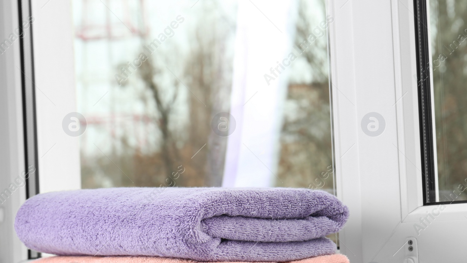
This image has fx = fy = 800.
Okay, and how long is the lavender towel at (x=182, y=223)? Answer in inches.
13.8 inches.

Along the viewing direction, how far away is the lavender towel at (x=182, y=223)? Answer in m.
0.797 metres.

